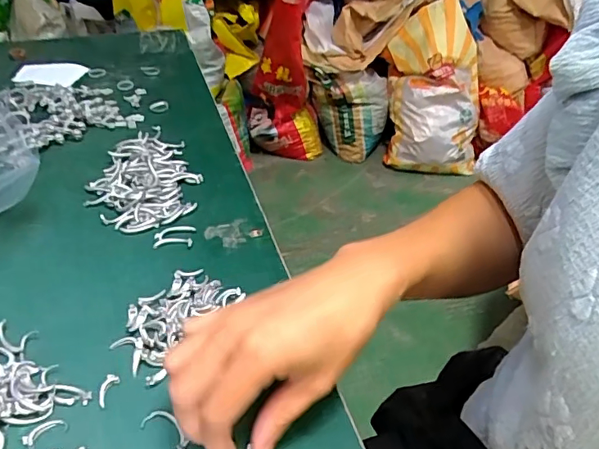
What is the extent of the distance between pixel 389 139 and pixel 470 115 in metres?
0.315

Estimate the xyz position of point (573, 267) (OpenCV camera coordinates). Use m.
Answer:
(0.122, 0.019, 0.215)

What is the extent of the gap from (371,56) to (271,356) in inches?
66.65

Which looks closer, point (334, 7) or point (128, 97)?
point (128, 97)

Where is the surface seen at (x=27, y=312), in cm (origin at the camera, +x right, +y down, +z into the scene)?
(-18.4, 6.0, 34.6)

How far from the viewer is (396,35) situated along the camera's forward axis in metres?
1.787

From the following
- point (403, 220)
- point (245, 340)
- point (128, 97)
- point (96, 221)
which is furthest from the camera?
point (403, 220)

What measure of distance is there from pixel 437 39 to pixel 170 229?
5.047 feet

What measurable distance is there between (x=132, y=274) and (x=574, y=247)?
299 mm

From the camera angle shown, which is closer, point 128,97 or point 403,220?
point 128,97

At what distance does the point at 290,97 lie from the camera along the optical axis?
175.1 centimetres

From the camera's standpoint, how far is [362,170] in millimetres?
1852

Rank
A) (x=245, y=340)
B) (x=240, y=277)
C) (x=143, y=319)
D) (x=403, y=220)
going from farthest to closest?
(x=403, y=220) → (x=240, y=277) → (x=143, y=319) → (x=245, y=340)

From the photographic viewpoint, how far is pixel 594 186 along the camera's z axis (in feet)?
0.700

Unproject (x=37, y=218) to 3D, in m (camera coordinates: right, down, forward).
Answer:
(-0.220, -0.005, 0.429)

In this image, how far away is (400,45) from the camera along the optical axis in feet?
5.871

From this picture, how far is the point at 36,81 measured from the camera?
1.958 ft

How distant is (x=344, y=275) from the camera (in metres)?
0.275

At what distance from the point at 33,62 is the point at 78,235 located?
0.334 metres

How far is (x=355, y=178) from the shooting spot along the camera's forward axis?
181.2 cm

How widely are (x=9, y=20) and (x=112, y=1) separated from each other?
0.295 metres

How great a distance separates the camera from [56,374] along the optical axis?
0.311m

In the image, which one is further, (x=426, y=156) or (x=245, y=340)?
(x=426, y=156)
